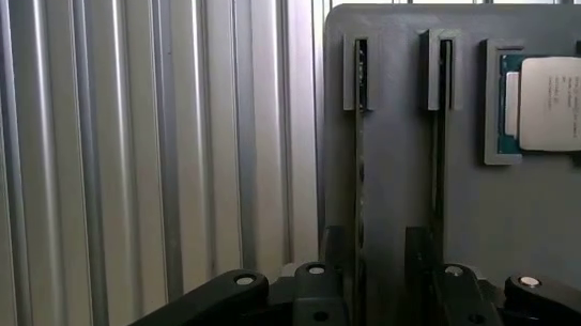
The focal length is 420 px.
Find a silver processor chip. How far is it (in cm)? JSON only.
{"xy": [562, 88], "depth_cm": 18.5}
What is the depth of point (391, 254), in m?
0.205
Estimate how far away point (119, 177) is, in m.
0.214
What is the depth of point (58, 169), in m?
0.214
